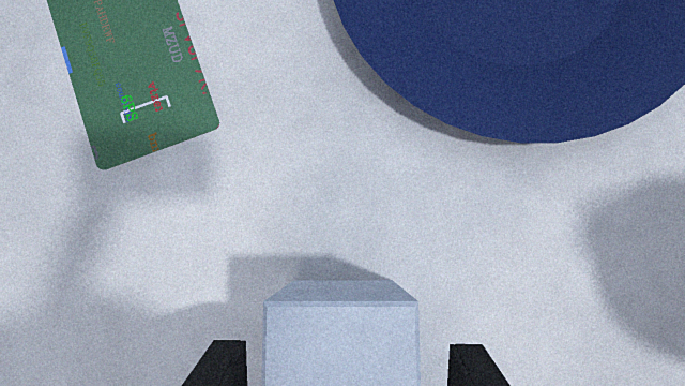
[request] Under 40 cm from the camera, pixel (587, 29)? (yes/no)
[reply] yes
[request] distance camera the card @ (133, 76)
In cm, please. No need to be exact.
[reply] 17 cm
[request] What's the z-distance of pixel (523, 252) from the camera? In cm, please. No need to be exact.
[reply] 16 cm
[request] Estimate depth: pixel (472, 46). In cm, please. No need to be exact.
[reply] 17 cm
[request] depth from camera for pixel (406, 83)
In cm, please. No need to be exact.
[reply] 15 cm
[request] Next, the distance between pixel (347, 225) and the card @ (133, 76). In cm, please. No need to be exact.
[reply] 11 cm
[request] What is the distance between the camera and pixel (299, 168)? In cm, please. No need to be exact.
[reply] 16 cm
